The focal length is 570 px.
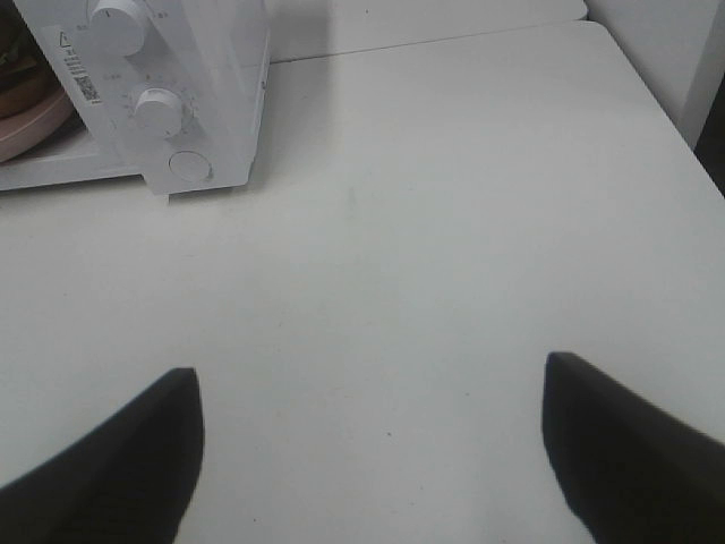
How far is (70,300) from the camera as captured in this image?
1.602 feet

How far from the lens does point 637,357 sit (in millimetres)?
390

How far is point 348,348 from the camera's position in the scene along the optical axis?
0.422 m

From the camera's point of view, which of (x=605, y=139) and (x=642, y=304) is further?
(x=605, y=139)

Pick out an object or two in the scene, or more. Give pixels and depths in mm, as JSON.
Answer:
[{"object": "pink plate", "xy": [25, 121], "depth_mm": 533}]

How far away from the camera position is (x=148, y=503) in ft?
0.302

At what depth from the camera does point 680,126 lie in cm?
58.6

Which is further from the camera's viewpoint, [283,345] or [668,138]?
[668,138]

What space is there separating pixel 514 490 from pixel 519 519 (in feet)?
0.054

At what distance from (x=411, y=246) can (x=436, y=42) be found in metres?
0.340

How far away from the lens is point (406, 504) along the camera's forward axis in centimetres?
34.4

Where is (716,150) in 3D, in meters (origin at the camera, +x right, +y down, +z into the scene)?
(0.377, -0.106, 0.608)

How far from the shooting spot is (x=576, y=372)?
0.350ft

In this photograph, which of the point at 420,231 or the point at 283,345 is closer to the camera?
the point at 283,345

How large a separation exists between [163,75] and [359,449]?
31.8 centimetres

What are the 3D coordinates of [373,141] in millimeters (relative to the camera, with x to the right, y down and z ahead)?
(12, -113, 588)

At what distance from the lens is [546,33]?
0.684 m

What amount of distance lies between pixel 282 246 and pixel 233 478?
20.2 cm
